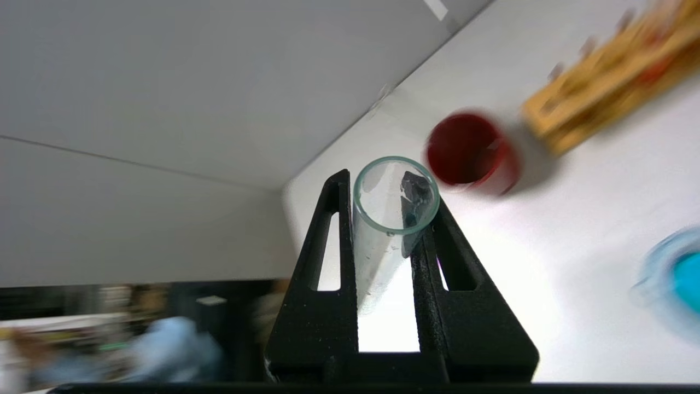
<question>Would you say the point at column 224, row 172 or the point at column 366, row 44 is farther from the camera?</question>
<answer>The point at column 224, row 172 is the farther one.</answer>
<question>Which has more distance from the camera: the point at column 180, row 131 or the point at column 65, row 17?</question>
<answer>The point at column 180, row 131 lies farther out.</answer>
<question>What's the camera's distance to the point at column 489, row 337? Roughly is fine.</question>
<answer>The camera is 69 mm from the point at column 489, row 337.</answer>
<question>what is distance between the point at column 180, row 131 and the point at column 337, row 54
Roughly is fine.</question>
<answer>About 231 mm apart.</answer>
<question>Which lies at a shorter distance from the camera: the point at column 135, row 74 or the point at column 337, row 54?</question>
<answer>The nearer one is the point at column 135, row 74.</answer>
